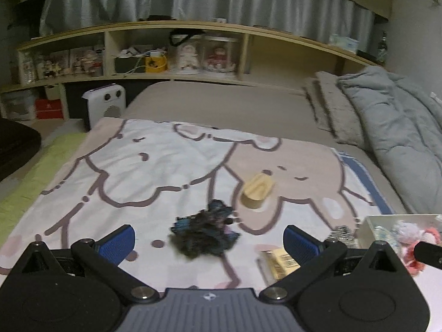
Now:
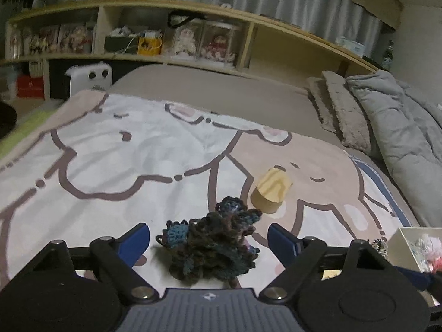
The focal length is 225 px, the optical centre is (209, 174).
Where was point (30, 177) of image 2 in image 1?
[77, 195]
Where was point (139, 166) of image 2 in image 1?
[156, 179]
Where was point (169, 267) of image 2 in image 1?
[181, 247]
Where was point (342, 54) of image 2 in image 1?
[334, 52]
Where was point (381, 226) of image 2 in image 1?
[357, 215]
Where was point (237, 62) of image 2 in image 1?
[237, 70]
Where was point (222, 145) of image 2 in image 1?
[220, 157]
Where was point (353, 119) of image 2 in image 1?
[345, 117]
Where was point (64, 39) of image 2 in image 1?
[75, 63]
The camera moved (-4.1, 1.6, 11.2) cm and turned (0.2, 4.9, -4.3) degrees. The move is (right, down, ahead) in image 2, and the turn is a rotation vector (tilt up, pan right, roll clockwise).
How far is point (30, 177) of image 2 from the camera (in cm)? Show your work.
Match in image 1: (77, 195)
Lens distortion: too large to triangulate
Estimated depth ≈ 22.6 cm
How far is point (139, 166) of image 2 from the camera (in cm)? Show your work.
Match in image 1: (156, 179)
Lens distortion: small
With the camera's turn undone = (156, 179) rotated by (-0.2, -4.9, 4.3) degrees = (135, 175)
Parallax in y = 175 − 166 = 9 px, too small to triangulate
Estimated depth ≈ 31.2 cm
